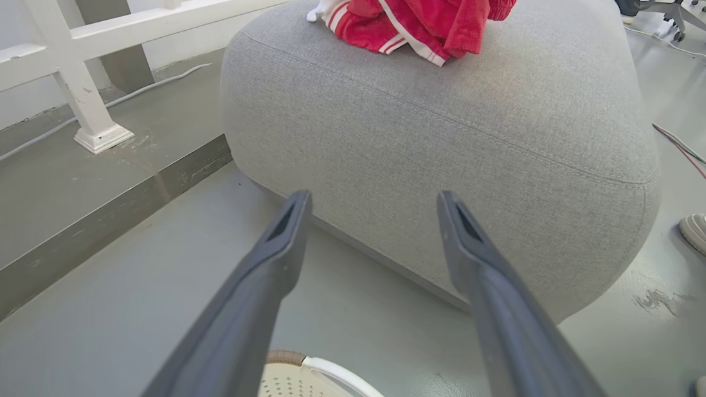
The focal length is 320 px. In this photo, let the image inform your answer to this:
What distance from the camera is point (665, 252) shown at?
0.64m

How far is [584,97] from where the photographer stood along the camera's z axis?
0.31 metres

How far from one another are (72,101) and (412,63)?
0.55 m

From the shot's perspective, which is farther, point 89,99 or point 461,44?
point 89,99

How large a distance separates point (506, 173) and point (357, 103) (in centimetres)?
16.6

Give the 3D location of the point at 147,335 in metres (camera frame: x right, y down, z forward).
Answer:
(-0.277, 0.186, 0.431)

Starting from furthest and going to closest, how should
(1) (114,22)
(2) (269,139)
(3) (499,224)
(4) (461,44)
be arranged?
(1) (114,22)
(2) (269,139)
(3) (499,224)
(4) (461,44)

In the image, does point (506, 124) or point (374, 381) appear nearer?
point (506, 124)

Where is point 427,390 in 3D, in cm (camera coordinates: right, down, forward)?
(10.1, 25.9, 42.5)

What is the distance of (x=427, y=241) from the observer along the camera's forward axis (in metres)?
0.37

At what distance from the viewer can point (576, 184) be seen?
0.899ft

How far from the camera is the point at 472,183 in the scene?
303 mm

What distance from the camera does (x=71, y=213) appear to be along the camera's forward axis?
0.46 meters

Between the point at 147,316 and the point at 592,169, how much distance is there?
0.57 meters

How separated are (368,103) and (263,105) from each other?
0.463 ft

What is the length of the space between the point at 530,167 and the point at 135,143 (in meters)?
0.65

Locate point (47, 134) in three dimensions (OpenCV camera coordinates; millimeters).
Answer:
(-572, -119, 572)

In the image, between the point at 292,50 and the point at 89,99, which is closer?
the point at 292,50

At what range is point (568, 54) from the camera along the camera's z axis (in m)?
0.36

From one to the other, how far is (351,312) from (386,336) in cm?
6.2

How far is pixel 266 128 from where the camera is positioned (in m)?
0.40

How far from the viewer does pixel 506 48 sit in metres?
0.35

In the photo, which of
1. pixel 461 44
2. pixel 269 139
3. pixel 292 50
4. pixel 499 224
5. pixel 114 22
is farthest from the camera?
pixel 114 22
